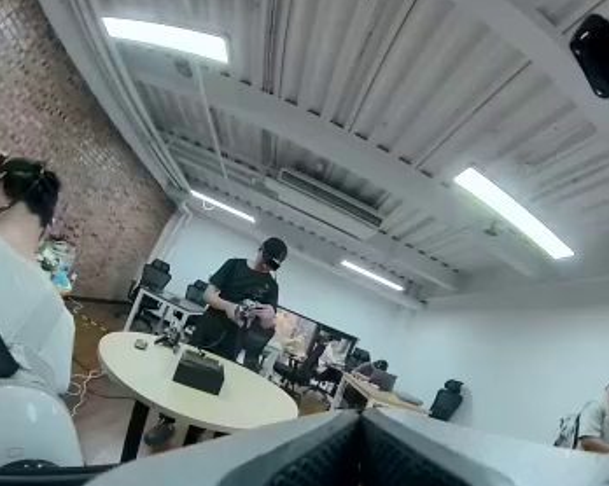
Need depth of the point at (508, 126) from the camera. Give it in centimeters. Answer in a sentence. The camera is separated from the point at (508, 126) by 152.2 centimeters.
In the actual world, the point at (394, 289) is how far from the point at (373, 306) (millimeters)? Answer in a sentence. Going straight from the point at (394, 289) to the point at (373, 306) covers 621 millimeters.
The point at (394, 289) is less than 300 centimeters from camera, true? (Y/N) N
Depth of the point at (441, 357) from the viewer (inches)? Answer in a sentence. The range from the camera to the point at (441, 357) is 137.7 inches.
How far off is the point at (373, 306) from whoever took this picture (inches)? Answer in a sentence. The point at (373, 306) appears at a camera distance of 200.6 inches.
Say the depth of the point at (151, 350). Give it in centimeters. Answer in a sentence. The distance between the lens and the point at (151, 350) is 116.8 centimeters.
